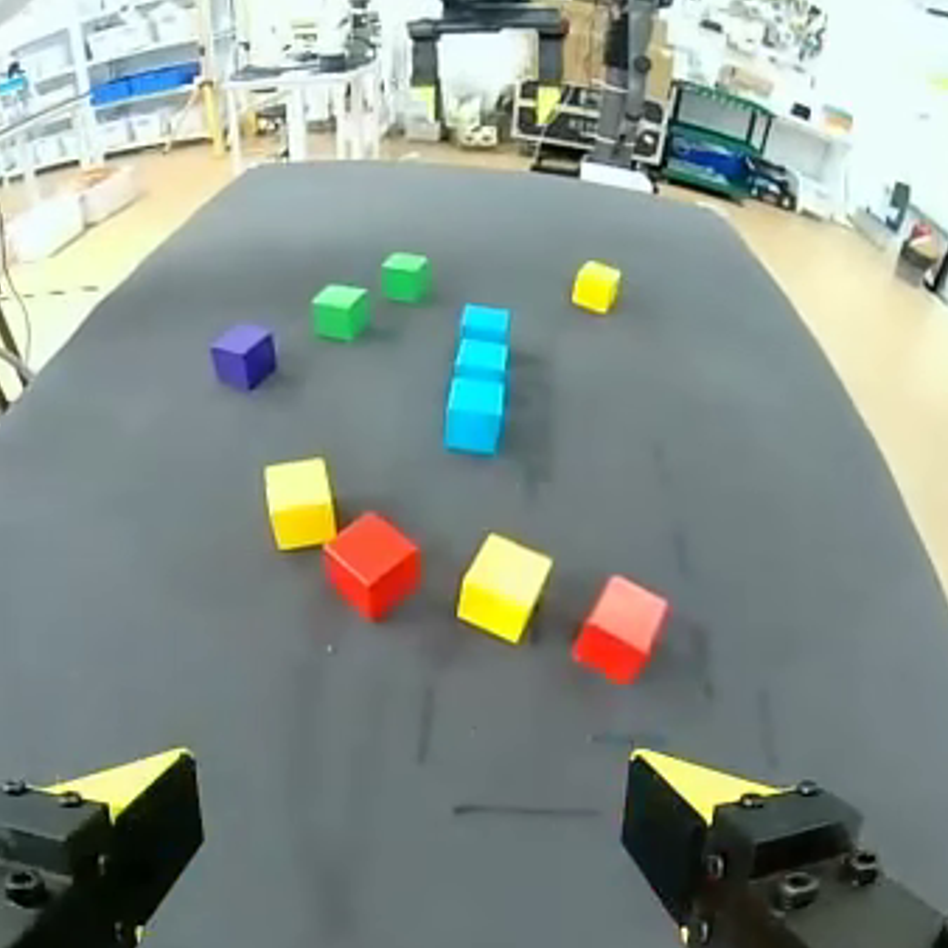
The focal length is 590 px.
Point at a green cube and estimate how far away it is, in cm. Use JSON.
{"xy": [343, 307], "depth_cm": 38.2}
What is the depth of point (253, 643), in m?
0.26
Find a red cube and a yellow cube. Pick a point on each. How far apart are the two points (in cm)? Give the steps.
Red cube: pixel (618, 640), depth: about 23.4 cm
Yellow cube: pixel (506, 579), depth: about 24.8 cm
Gap across the image: about 5.2 cm
Depth gap = 24.8 - 23.4 = 1.4 cm
Distance = sqrt(gap across the image^2 + depth gap^2) = sqrt(5.2^2 + 1.4^2) = 5.4 cm
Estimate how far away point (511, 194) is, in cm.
62.5
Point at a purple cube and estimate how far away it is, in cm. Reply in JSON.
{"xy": [242, 354], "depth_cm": 34.3}
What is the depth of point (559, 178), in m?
0.69
